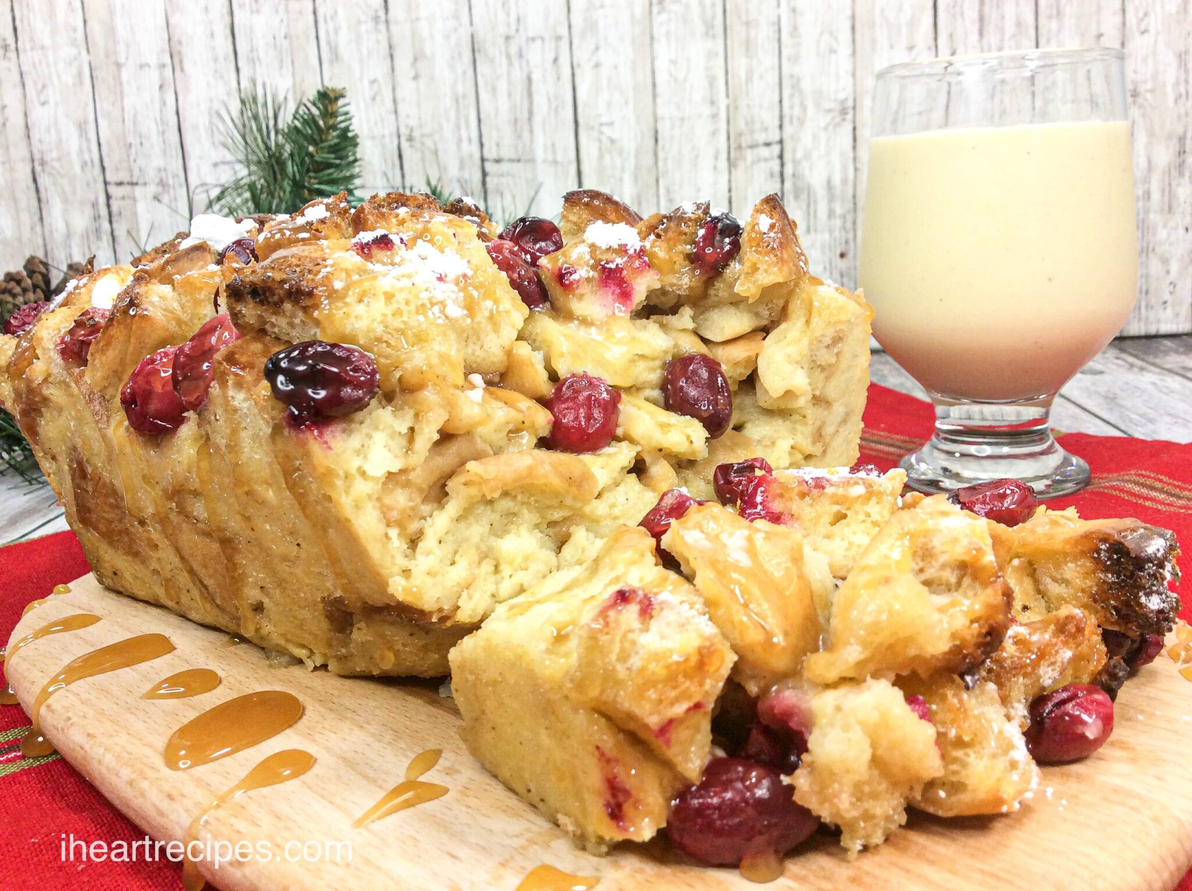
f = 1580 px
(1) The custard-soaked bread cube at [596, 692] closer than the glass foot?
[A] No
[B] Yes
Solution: B
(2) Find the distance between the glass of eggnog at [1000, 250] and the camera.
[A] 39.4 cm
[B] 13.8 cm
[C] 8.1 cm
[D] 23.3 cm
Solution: A
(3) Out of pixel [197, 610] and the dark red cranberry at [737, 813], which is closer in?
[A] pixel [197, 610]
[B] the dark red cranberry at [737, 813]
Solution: B
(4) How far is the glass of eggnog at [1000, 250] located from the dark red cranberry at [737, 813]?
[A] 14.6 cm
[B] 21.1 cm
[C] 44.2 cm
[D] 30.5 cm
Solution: B
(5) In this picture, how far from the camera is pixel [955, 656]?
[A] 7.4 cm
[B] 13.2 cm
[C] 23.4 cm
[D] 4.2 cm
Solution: C
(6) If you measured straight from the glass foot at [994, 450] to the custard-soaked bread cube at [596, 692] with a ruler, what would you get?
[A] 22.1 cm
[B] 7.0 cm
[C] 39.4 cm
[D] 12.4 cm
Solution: A
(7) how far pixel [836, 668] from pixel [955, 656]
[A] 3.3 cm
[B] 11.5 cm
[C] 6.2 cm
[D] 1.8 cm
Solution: D
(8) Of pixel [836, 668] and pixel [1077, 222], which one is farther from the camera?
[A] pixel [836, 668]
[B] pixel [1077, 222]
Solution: B
